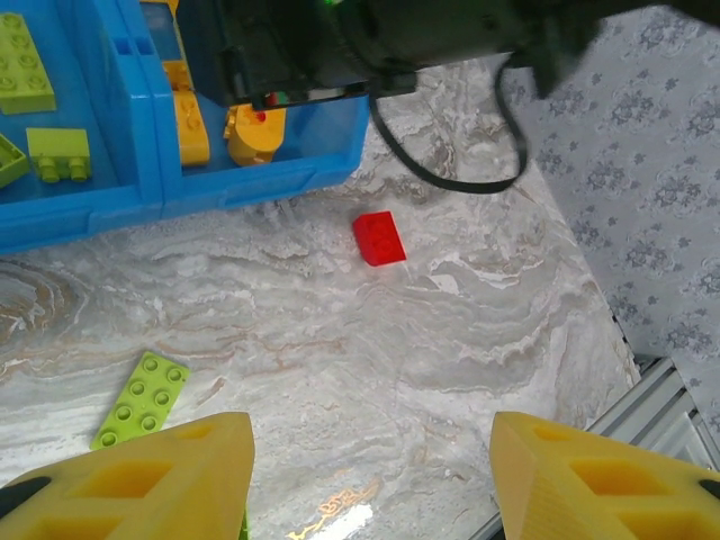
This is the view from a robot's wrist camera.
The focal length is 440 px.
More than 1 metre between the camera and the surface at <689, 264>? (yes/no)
no
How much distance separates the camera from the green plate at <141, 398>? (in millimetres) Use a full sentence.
The estimated depth of the green plate at <141, 398> from the camera is 275 millimetres.
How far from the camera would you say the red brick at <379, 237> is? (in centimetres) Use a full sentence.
Along the camera's viewing axis, the red brick at <379, 237> is 38.7 centimetres out.
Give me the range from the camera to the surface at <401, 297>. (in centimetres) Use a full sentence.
The estimated depth of the surface at <401, 297> from the camera is 40.3 centimetres.
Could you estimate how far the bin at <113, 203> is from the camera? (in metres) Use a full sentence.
The range from the camera to the bin at <113, 203> is 0.259 metres.
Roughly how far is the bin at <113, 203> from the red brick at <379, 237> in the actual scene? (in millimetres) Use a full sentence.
Taking depth into account, the bin at <113, 203> and the red brick at <379, 237> are 207 millimetres apart.
